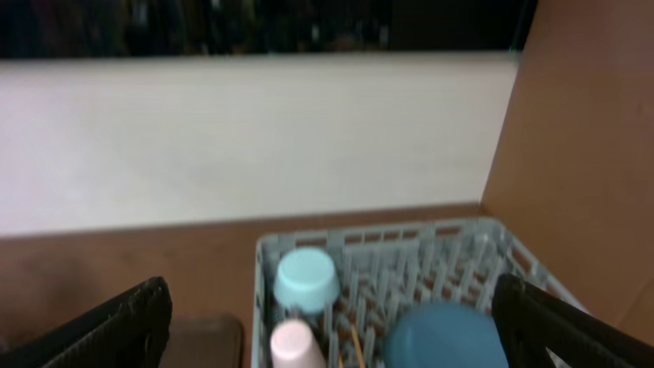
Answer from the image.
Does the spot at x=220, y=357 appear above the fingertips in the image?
no
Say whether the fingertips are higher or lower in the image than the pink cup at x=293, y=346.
higher
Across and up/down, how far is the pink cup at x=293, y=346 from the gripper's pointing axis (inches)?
1.6 inches to the left, then 12.0 inches down
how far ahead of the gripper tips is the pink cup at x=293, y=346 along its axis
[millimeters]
234 millimeters
